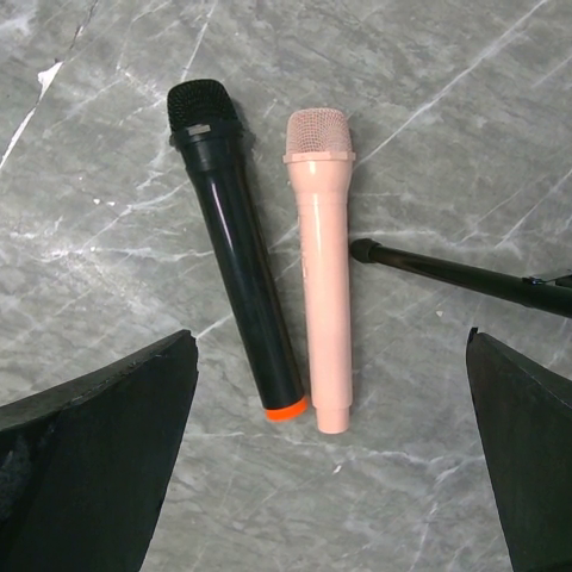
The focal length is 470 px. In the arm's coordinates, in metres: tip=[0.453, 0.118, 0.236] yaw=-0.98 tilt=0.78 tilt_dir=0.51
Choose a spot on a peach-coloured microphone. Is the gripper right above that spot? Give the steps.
Peach-coloured microphone: at (318, 157)
Where the gripper would land: (322, 283)
Error right in the image: about -0.003 m
Error up in the image: about 0.084 m
Image right, in the arm's axes = (cos(yaw), sin(yaw)) = (cos(-0.98), sin(-0.98)) = (0.557, -0.830)
Image up, in the arm's axes = (-sin(yaw), cos(yaw)) = (0.830, 0.557)
Move = error right * image right + error up * image up = -0.003 * (0.557, -0.830) + 0.084 * (0.830, 0.557) = (0.068, 0.049) m
Target = tip + move = (0.453, 0.118) + (0.068, 0.049) = (0.521, 0.167) m
Distance to move = sqrt(0.068^2 + 0.049^2) = 0.084 m
Lined up (within 0.02 m)? 0.084 >= 0.02, so no
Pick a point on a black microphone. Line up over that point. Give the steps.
Black microphone: at (207, 128)
Where the gripper would land: (322, 283)
Error right in the image: about -0.073 m
Error up in the image: about 0.102 m
Image right, in the arm's axes = (cos(yaw), sin(yaw)) = (cos(-0.98), sin(-0.98)) = (0.557, -0.830)
Image up, in the arm's axes = (-sin(yaw), cos(yaw)) = (0.830, 0.557)
Move = error right * image right + error up * image up = -0.073 * (0.557, -0.830) + 0.102 * (0.830, 0.557) = (0.044, 0.117) m
Target = tip + move = (0.453, 0.118) + (0.044, 0.117) = (0.497, 0.235) m
Distance to move = sqrt(0.044^2 + 0.117^2) = 0.125 m
Already lined up (within 0.02 m)? 0.125 >= 0.02, so no
